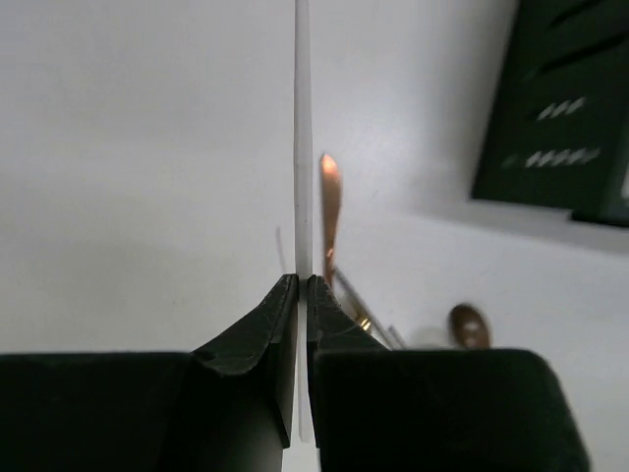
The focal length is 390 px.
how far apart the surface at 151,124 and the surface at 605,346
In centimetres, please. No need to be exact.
45 centimetres.

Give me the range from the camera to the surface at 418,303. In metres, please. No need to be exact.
0.33 metres.

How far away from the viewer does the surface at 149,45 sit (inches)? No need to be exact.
11 inches.

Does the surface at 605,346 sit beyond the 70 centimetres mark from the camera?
No.

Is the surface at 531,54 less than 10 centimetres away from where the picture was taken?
No.

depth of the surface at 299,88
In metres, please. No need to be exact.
0.29 metres.

